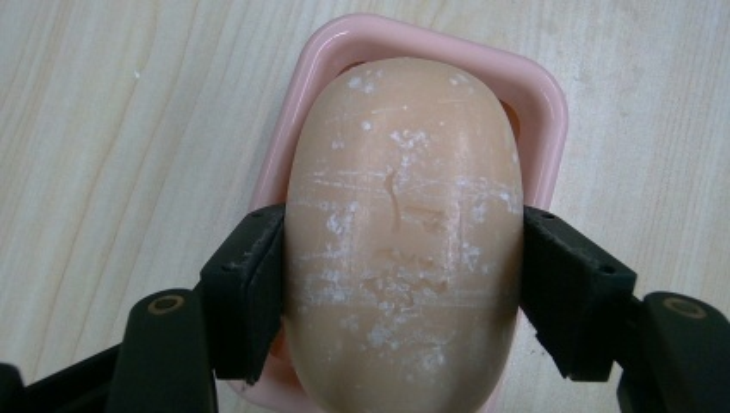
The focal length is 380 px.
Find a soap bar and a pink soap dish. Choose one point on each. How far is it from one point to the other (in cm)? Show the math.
Soap bar: at (403, 219), depth ≈ 7.3 cm
Pink soap dish: at (360, 38), depth ≈ 11.5 cm
Difference in the image plane ≈ 5.5 cm
Depth difference = 11.5 − 7.3 = 4.2 cm
Total distance = √(difference in the image plane² + depth difference²) = √(5.5² + 4.2²) = 6.9 cm
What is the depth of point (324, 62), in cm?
11.5
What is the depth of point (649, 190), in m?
0.142
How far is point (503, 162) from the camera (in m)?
0.081
